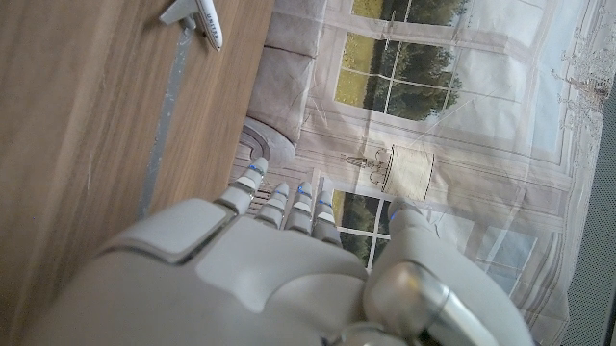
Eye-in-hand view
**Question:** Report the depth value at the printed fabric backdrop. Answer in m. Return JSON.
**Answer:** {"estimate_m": 0.487}

